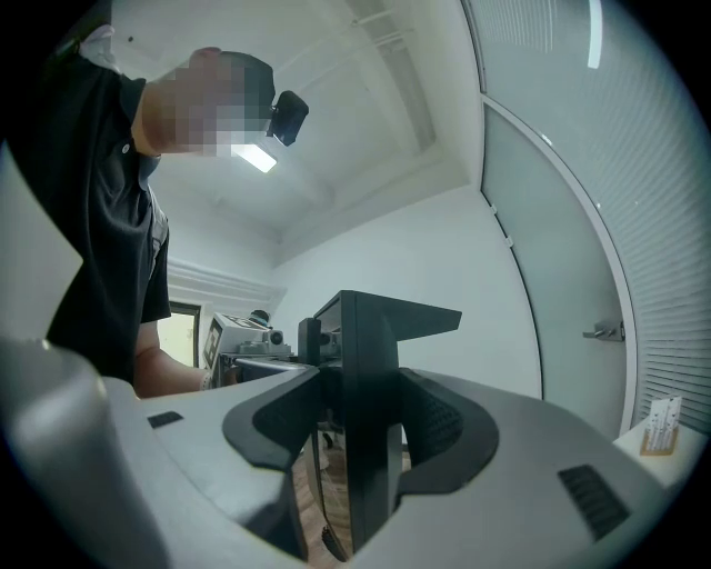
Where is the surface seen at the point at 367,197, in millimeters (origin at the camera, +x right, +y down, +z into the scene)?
(156, -1239, 2265)

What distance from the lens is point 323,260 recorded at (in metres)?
2.35

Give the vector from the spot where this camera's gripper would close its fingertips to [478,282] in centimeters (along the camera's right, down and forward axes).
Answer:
(107.0, -5.4, 117.1)

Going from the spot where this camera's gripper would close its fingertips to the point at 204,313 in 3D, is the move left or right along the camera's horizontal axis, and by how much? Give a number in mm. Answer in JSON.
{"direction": "left", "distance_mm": 2110}

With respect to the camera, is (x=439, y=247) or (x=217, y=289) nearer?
(x=439, y=247)

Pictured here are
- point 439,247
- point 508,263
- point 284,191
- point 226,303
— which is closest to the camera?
point 508,263

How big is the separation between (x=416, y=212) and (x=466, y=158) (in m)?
0.81

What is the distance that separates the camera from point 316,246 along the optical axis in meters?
2.54

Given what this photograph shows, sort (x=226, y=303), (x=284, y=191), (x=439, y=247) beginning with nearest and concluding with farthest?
(x=439, y=247) → (x=226, y=303) → (x=284, y=191)

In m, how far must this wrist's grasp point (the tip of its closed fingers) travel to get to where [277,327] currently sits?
2.90

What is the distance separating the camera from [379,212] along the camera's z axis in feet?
6.82

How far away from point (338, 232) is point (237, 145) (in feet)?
5.30

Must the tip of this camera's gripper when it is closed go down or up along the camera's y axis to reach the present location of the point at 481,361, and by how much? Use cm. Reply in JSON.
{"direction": "down", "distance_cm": 59.9}

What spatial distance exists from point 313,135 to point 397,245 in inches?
69.26

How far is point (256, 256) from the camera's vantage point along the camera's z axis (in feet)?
8.90

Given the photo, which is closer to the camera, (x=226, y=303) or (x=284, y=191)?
(x=226, y=303)

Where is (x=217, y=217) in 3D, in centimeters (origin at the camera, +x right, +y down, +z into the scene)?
(-225.0, -106.4, 215.3)

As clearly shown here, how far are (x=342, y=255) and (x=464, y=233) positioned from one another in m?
1.45

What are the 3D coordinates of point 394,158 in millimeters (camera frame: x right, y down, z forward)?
(576, -1863, 2139)

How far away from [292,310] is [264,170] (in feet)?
6.24

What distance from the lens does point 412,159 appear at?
6.675ft

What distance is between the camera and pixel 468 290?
4.308 feet

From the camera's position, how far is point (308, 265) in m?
2.52

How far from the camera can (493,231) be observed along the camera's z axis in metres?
1.26

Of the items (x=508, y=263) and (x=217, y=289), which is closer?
(x=508, y=263)

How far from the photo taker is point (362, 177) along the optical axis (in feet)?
7.81

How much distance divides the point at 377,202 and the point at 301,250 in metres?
1.43
